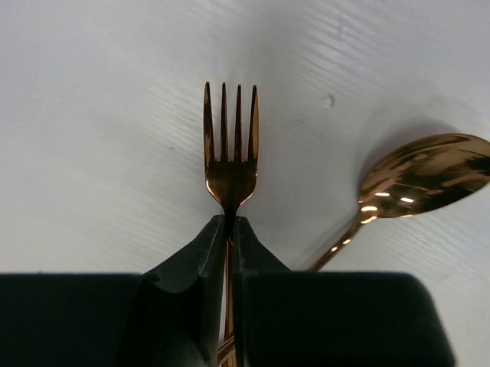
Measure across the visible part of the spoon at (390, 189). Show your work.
Real size: about 2.5 cm
Endpoints: (377, 163), (404, 216)
Size in the image = sqrt((404 - 377)^2 + (216 - 163)^2) = 59 px
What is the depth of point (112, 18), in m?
0.119
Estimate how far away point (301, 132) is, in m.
0.132
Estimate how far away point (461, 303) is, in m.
0.167
